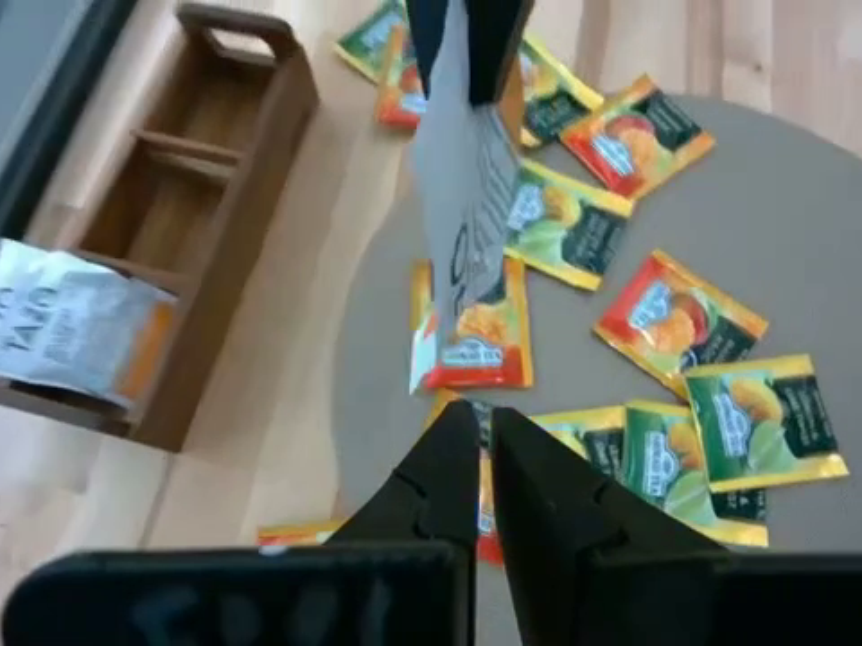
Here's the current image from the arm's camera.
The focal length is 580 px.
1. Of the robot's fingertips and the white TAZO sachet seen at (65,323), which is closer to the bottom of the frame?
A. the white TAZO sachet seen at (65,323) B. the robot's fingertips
B. the robot's fingertips
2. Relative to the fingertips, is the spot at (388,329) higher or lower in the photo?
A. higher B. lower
A. higher
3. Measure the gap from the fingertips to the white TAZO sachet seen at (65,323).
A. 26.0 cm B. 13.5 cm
A. 26.0 cm
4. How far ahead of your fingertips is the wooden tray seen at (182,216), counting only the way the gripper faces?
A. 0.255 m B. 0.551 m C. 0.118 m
A. 0.255 m
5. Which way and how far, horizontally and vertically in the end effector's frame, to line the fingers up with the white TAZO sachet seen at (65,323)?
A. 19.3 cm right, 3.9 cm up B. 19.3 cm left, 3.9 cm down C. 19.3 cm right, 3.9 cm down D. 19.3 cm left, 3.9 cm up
B. 19.3 cm left, 3.9 cm down
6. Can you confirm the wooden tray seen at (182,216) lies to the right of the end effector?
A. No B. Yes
A. No
